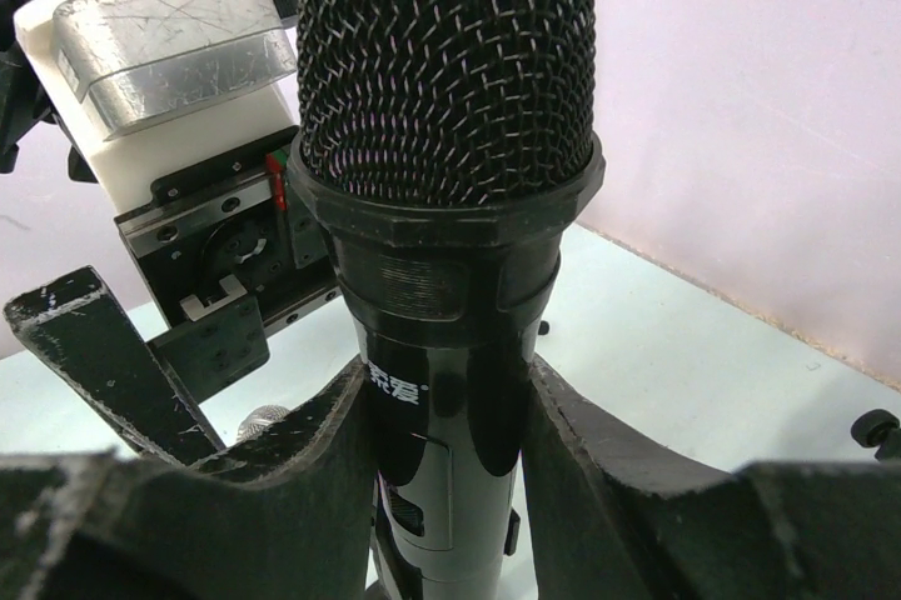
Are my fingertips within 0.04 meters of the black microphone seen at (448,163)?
no

